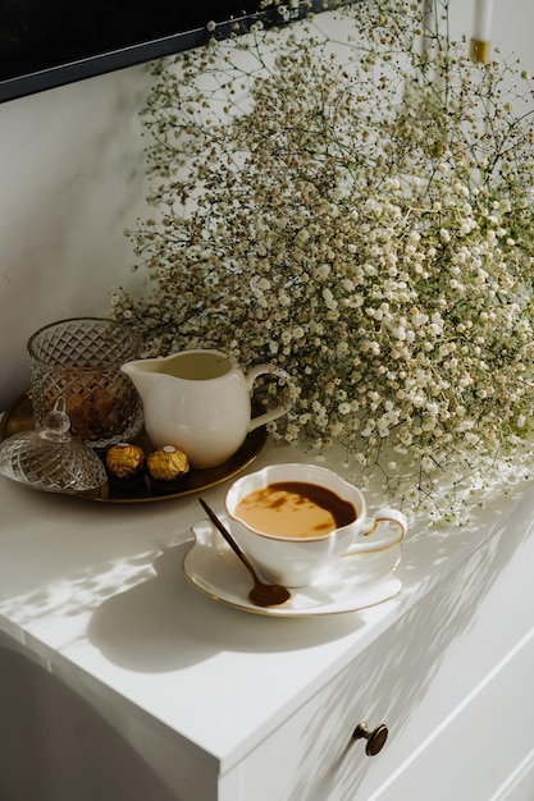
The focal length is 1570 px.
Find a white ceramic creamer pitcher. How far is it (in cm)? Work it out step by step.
Location: (200, 402)
Endpoints: (121, 369), (279, 416)
Size in the image = sqrt((279 - 121)**2 + (416 - 369)**2) = 165 px
Real size ~ 12.9 cm
Depth = focal length * real size / size in the image = 1570 * 12.9 / 165 = 122.7 cm
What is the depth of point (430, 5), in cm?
166.5
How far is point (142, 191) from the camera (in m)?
1.414
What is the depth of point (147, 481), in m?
1.213
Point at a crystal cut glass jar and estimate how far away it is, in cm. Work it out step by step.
Location: (87, 378)
Endpoints: (56, 323), (121, 440)
Size in the image = sqrt((121 - 56)**2 + (440 - 323)**2) = 134 px
Real size ~ 10.8 cm
Depth = focal length * real size / size in the image = 1570 * 10.8 / 134 = 126.5 cm
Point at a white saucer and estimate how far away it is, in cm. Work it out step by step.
Location: (302, 602)
Endpoints: (182, 568), (400, 589)
Size in the image = sqrt((400 - 182)**2 + (589 - 568)**2) = 219 px
Real size ~ 15.6 cm
Depth = focal length * real size / size in the image = 1570 * 15.6 / 219 = 111.8 cm
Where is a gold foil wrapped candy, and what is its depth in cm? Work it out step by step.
Location: (126, 465)
Endpoints: (124, 443), (127, 485)
Size in the image = sqrt((127 - 124)**2 + (485 - 443)**2) = 42 px
Real size ~ 3.3 cm
Depth = focal length * real size / size in the image = 1570 * 3.3 / 42 = 123.4 cm
